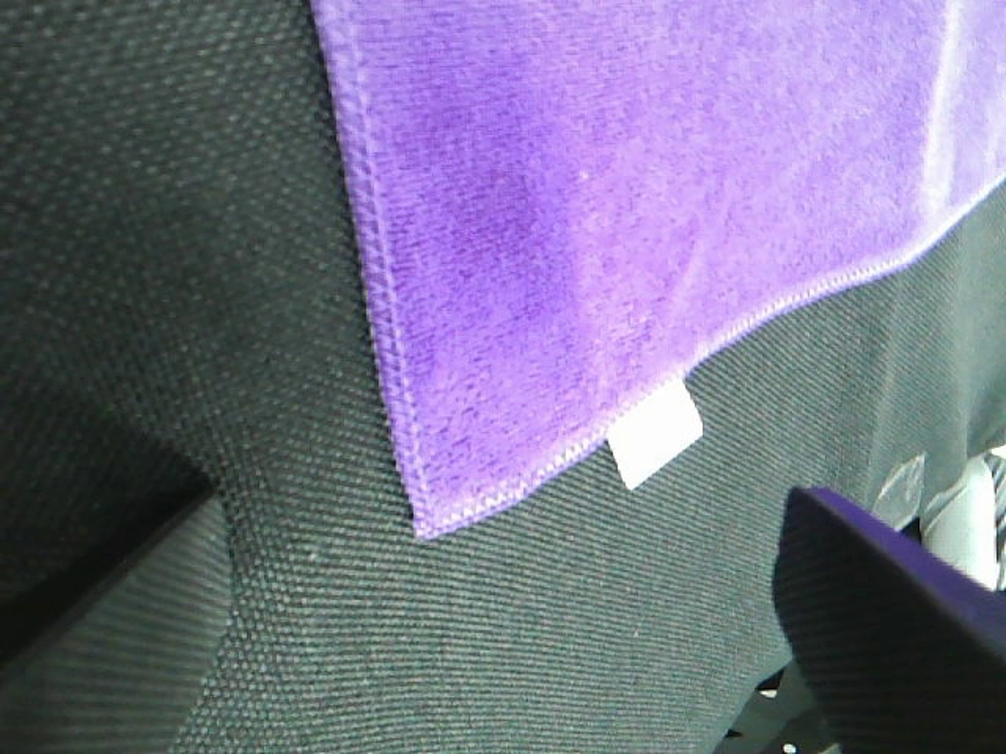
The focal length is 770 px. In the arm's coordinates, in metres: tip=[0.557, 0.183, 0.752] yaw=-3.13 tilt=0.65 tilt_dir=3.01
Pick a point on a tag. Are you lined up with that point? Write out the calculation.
Tag: at (656, 435)
Where the gripper would land if it went straight down: (407, 464)
Error right in the picture ≈ 0.073 m
Error up in the picture ≈ -0.023 m (as if seen from straight overhead; perspective puts the point's pixel above the landing spot)
Picture right, in the arm's axes = (cos(yaw), sin(yaw)) = (cos(-3.13), sin(-3.13)) = (-1.000, -0.012)
Picture up, in the arm's axes = (-sin(yaw), cos(yaw)) = (0.012, -1.000)
Move = error right × picture right + error up × picture up = 0.073 × (-1.000, -0.012) + (-0.023) × (0.012, -1.000) = (-0.073, 0.022) m
New position = tip + move = (0.557, 0.183) + (-0.073, 0.022) = (0.484, 0.205) m
Length of the move = √((-0.073)² + 0.022²) = 0.076 m
Lined up (within 0.02 m)? 0.076 ≥ 0.02, so no
